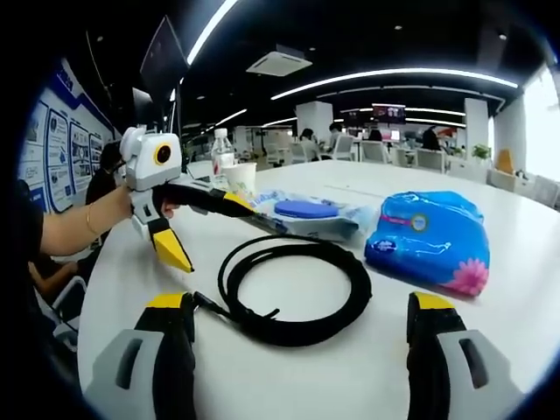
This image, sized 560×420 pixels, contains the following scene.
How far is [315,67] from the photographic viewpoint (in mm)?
3112

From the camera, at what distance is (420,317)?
0.212 feet

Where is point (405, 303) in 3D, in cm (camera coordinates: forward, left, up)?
(12.3, -9.2, -7.6)

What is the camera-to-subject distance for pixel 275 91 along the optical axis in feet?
13.902

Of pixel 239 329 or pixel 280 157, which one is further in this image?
pixel 280 157

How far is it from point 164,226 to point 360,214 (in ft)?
0.721

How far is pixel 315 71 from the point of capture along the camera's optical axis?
327.8 cm

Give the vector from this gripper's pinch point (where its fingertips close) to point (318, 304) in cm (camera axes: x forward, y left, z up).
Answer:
(1.0, -0.6, -1.9)

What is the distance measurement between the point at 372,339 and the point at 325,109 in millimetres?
5547

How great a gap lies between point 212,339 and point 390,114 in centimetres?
351.4

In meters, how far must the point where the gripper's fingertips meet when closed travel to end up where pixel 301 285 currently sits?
0.034

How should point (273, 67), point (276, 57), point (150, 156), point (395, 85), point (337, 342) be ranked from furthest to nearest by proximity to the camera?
point (395, 85) → point (273, 67) → point (276, 57) → point (150, 156) → point (337, 342)

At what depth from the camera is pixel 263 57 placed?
235.8 centimetres

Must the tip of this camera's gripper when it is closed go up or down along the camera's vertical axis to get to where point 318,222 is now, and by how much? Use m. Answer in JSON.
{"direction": "up", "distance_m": 0.044}

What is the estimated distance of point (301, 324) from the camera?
0.340ft

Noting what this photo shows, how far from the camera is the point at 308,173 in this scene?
2.287ft

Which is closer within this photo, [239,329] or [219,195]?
[239,329]

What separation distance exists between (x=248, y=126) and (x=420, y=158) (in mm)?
4666

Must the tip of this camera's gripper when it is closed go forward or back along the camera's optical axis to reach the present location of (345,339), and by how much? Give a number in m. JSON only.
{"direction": "back", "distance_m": 0.024}

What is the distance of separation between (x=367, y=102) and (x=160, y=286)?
5.525 m

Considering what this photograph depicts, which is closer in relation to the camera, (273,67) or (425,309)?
(425,309)

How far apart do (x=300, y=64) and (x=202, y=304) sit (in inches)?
158.37

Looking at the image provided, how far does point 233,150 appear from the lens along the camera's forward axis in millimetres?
428

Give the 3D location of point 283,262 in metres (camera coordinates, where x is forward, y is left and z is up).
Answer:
(0.196, 0.013, -0.053)

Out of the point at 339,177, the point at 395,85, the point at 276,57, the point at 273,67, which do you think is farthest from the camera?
the point at 395,85

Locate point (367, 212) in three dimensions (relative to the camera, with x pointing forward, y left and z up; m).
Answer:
(0.239, -0.097, 0.001)

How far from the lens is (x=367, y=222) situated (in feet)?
0.688
